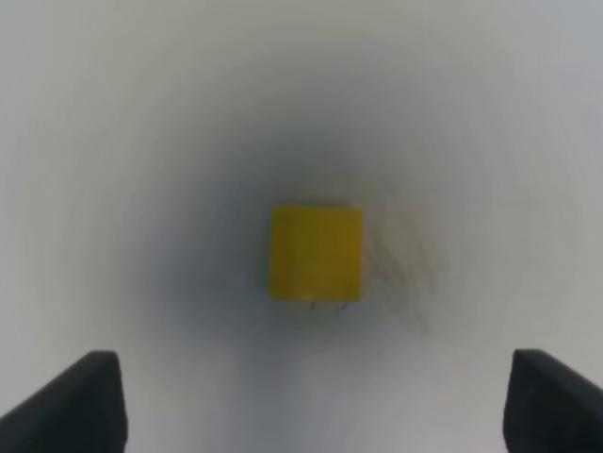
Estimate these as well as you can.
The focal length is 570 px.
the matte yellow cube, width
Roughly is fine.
approximately 4cm
